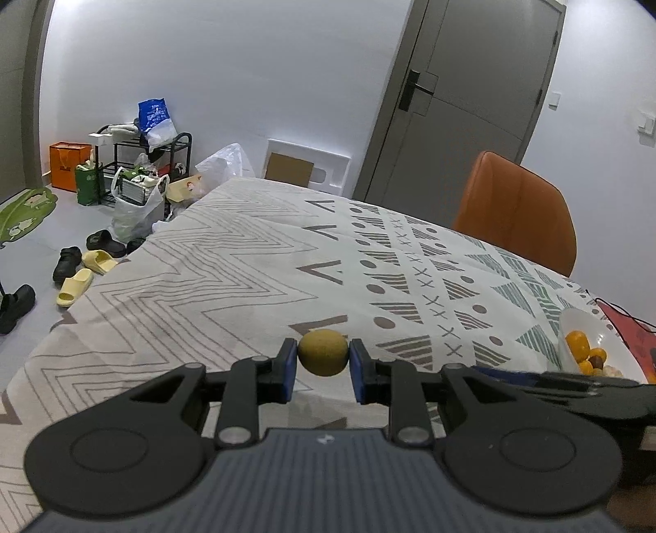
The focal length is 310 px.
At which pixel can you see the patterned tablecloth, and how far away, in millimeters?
(230,262), 264 millimeters

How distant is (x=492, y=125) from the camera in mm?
1372

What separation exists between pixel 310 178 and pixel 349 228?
1.33m

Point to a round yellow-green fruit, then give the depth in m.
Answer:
(322, 352), 0.137 m

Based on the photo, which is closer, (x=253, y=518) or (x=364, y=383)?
(x=253, y=518)

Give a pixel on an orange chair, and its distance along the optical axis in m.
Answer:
(516,209), 0.715 m

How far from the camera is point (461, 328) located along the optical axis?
0.863 feet

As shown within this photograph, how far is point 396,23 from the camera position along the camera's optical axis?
1137 mm

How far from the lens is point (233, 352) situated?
186mm

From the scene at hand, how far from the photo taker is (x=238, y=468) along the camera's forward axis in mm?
48

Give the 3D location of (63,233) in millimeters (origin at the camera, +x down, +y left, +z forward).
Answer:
(-232, 1500, 1264)

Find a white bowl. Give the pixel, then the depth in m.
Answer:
(572, 328), 0.279 m

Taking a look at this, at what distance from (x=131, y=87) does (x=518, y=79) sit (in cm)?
229.6

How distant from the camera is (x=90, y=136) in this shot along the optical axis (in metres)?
1.28

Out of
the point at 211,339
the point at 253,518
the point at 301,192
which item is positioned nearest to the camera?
the point at 253,518

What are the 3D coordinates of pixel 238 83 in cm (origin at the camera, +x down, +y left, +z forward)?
(-102.7, 46.4, 137.3)

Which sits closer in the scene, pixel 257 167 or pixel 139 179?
pixel 139 179

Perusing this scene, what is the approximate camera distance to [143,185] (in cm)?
129.1

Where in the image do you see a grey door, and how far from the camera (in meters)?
[458,94], 1.312 meters

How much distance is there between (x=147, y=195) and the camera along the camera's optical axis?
4.274ft

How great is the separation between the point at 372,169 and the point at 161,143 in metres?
1.18

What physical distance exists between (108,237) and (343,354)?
5.372 feet

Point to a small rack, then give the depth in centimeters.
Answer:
(143, 163), 142.9 centimeters
